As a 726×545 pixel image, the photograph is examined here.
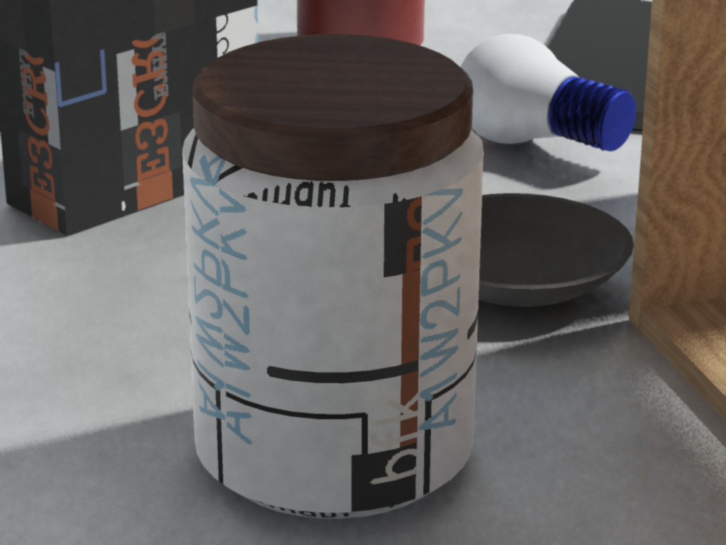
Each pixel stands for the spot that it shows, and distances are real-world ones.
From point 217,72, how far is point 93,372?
136 mm

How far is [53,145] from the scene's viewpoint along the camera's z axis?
696 mm

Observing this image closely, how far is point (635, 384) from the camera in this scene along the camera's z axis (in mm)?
611

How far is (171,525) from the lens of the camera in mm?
538

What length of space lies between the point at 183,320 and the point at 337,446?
141 mm

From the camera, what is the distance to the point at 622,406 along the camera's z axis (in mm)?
598

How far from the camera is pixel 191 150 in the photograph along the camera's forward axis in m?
0.520

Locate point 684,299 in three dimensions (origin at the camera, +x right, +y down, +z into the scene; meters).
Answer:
(0.109, 0.009, 0.644)

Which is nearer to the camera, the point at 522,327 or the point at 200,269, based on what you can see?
the point at 200,269

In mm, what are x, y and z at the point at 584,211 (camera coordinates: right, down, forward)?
(81, -22, 692)

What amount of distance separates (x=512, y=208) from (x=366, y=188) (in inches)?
8.45

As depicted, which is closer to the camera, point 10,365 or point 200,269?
point 200,269

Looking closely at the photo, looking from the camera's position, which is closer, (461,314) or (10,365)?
(461,314)

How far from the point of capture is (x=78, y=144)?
69.8 cm

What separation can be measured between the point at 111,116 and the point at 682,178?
8.52 inches

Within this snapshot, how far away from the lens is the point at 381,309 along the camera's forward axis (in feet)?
1.663

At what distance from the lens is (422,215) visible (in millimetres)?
501
